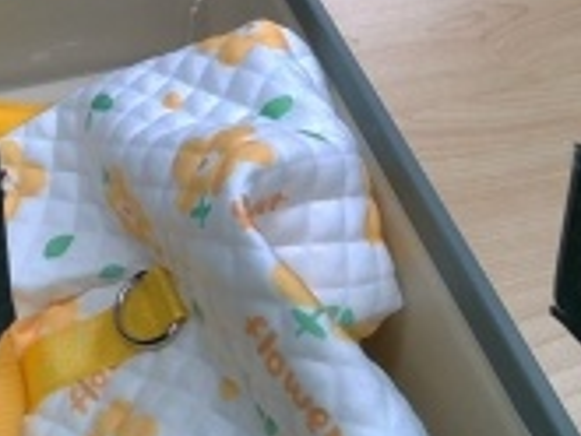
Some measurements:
<question>Need to know if the surface at x=205, y=374 is further from the camera than the quilted white cloth @ x=234, y=254. Reply YES or NO.</question>
<answer>YES</answer>
<question>Say how far the grey plastic bin @ x=410, y=184 is from the quilted white cloth @ x=234, y=254.</question>
<answer>about 6.4 cm</answer>
<question>Would you say the surface at x=103, y=216 lies more than 50 cm from where the camera is? Reply YES or NO.</question>
<answer>NO</answer>
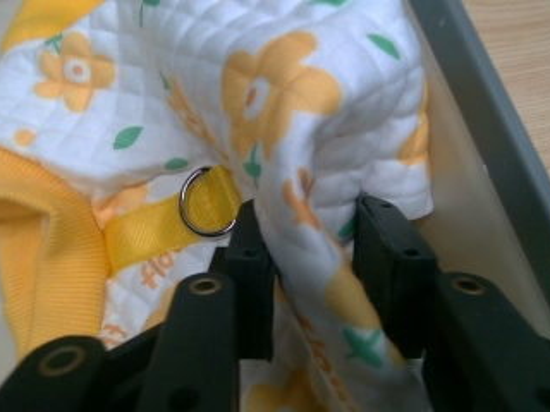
<question>Need to know if the grey plastic bin @ x=504, y=163 is further from the camera than the surface at x=205, y=160. Reply YES or NO.</question>
<answer>NO</answer>
<question>Say how far the grey plastic bin @ x=504, y=163 is from the white quilted garment @ x=291, y=103.</question>
<answer>about 5.6 cm</answer>
<question>Would you say the surface at x=411, y=182 lies more than 7 cm from where the camera is? Reply YES or NO.</question>
<answer>YES</answer>
